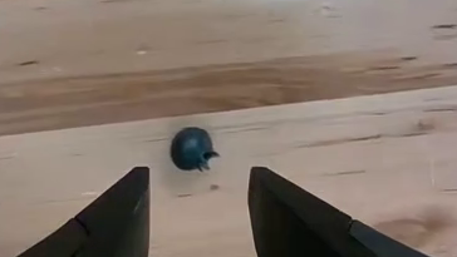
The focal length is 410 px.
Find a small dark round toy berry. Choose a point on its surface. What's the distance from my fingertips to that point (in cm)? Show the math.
Where the fingertips would meet: at (207, 188), depth: about 11.0 cm
Small dark round toy berry: at (193, 149), depth: about 13.5 cm
Forward = object depth - fingertip depth = 13.5 - 11.0 = 2.5 cm
Right of the fingertips: about -0.2 cm
Down from the fingertips: about -0.8 cm
Straight-line distance = sqrt(forward^2 + right^2 + down^2) = sqrt(2.5^2 + (-0.2)^2 + (-0.8)^2) = 2.6 cm
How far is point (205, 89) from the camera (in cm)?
13.7
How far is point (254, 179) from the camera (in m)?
0.102
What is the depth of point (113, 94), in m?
0.135
